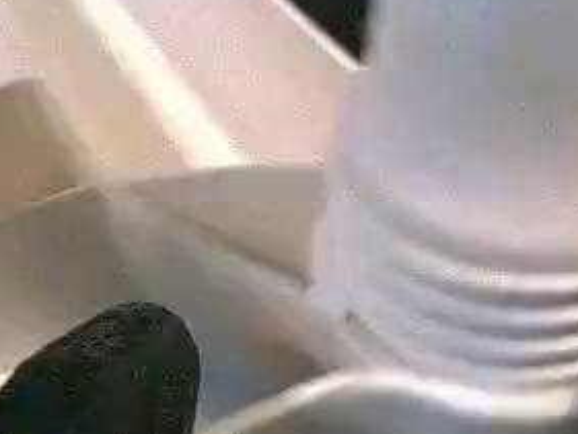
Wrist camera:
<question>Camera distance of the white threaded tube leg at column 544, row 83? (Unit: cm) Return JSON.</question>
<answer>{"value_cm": 8.2}</answer>
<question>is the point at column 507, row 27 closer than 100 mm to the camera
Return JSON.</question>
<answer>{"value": true}</answer>
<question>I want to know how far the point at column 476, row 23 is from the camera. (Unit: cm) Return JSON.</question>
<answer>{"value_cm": 8.2}</answer>
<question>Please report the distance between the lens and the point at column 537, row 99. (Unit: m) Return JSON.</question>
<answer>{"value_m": 0.083}</answer>
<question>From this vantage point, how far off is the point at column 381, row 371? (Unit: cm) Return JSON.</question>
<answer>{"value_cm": 10.4}</answer>
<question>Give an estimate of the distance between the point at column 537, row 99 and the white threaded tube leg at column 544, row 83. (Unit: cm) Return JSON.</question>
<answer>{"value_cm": 0.2}</answer>
